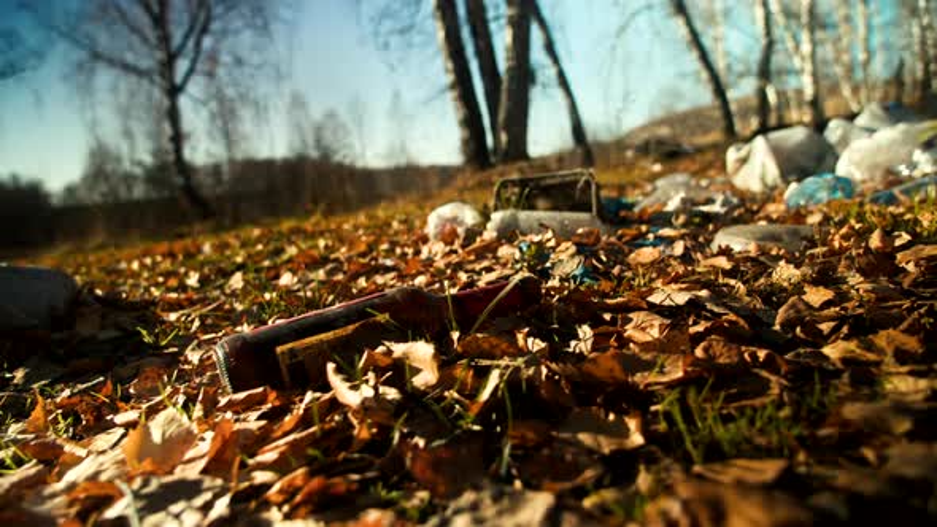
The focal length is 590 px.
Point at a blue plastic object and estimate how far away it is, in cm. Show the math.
Location: (818, 191)
Edge pixels: (785, 197), (852, 184)
Apparent span = sqrt((852 - 785)^2 + (197 - 184)^2) = 68 px
Actual span: about 18.5 cm
Depth = focal length * actual span / apparent span = 590 * 18.5 / 68 = 160.5 cm
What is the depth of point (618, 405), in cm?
57.4
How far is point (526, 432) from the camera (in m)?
0.54
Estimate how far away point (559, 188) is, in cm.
160.6
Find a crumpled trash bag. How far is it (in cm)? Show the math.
Location: (778, 159)
Edge pixels: (726, 170), (832, 148)
Apparent span = sqrt((832 - 726)^2 + (170 - 148)^2) = 108 px
Actual span: about 41.0 cm
Depth = focal length * actual span / apparent span = 590 * 41.0 / 108 = 224.0 cm
